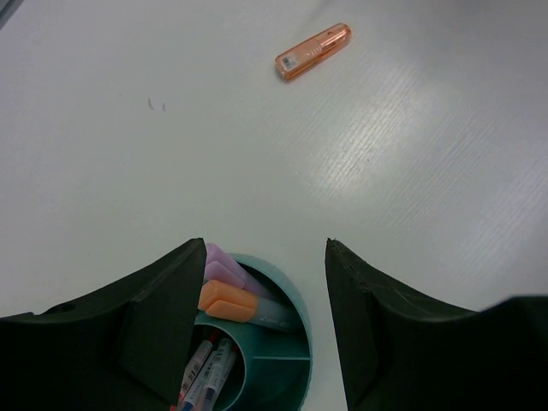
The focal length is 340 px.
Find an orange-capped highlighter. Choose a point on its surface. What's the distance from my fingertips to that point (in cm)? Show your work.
Where the fingertips would meet: at (261, 247), depth ≈ 14.9 cm
Orange-capped highlighter: at (300, 59), depth ≈ 34.5 cm
Ahead = object depth − fingertip depth = 34.5 − 14.9 = 19.6 cm
Right of the fingertips ≈ 3.0 cm
Down from the fingertips ≈ -16.9 cm
Total distance = √(ahead² + right² + down²) = √(19.6² + 3.0² + (-16.9)²) = 26.1 cm
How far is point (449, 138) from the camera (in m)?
0.332
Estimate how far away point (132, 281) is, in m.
0.096
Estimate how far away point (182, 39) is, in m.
0.374
